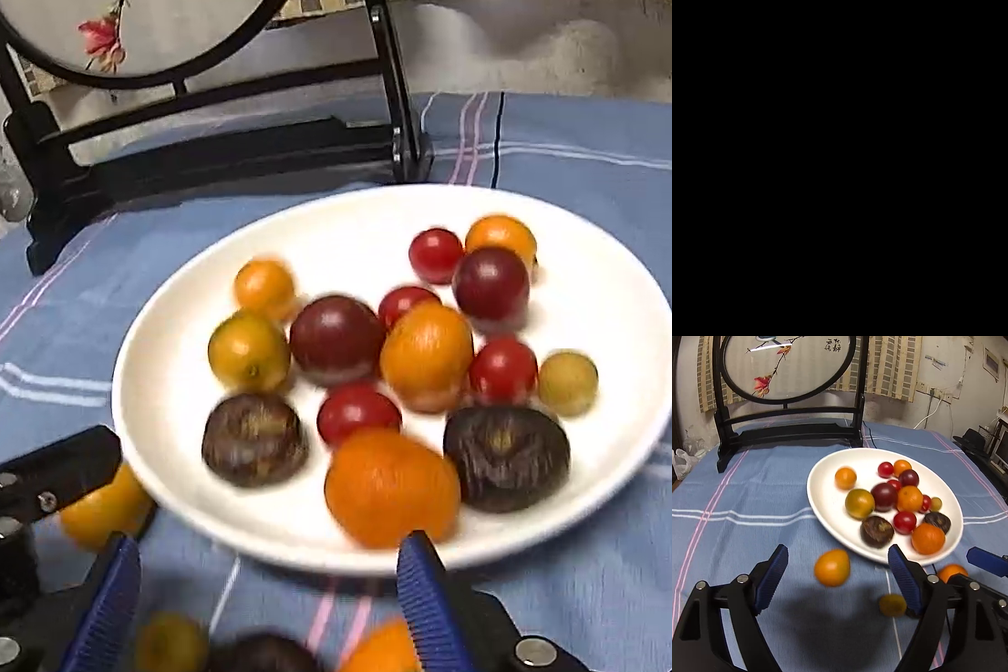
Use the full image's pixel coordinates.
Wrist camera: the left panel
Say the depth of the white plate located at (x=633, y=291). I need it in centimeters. 23.7 centimeters.
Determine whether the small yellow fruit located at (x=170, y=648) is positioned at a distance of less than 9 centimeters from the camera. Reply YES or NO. NO.
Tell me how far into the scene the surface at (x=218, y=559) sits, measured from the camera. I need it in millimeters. 197 millimeters.
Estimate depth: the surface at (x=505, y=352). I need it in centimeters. 21.5 centimeters.
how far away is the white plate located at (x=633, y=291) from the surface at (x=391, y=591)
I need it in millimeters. 173 millimeters.
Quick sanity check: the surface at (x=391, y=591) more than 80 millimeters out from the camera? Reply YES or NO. YES.
